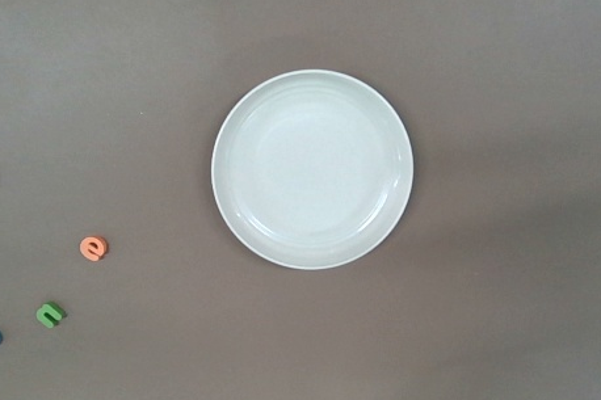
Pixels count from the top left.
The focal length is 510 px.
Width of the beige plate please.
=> about 199 mm
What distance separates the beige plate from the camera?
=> about 517 mm
